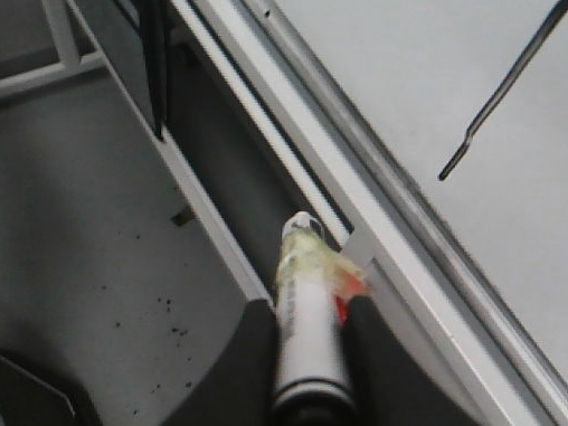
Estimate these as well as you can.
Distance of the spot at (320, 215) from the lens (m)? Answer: 0.369
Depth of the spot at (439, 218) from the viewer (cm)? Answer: 24.7
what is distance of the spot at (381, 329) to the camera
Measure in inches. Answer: 3.8
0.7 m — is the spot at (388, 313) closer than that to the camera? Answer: yes
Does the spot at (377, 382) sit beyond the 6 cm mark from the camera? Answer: yes
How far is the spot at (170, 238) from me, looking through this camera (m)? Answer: 1.136
